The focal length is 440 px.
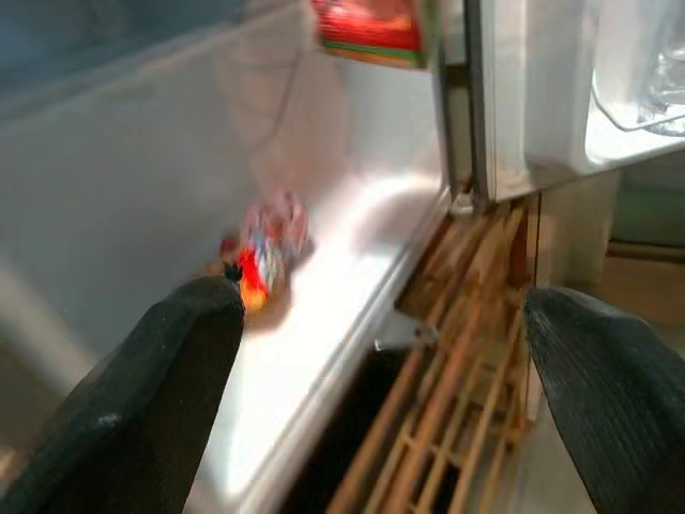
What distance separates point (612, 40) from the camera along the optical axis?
327mm

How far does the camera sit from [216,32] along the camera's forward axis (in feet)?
1.233

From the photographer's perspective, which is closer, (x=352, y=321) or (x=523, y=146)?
(x=352, y=321)

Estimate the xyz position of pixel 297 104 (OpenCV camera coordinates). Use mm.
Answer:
(-55, -166, 471)

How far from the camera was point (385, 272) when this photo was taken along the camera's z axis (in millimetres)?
340

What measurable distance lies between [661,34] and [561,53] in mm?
75

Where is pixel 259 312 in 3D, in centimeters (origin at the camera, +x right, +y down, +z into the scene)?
(-6.5, 4.1, 32.0)

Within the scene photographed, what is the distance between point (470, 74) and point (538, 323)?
0.353m

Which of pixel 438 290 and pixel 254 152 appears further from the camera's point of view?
pixel 254 152

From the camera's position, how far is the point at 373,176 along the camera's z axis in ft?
1.498

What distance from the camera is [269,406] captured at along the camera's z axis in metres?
0.260

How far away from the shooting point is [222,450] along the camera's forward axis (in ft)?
0.792

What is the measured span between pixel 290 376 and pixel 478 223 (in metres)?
0.266

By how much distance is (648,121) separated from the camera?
0.354 metres

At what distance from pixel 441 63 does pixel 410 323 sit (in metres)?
0.238

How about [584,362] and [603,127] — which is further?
[603,127]

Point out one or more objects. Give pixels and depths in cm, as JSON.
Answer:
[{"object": "packet", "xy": [261, 252], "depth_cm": 31.1}]

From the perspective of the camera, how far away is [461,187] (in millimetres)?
469
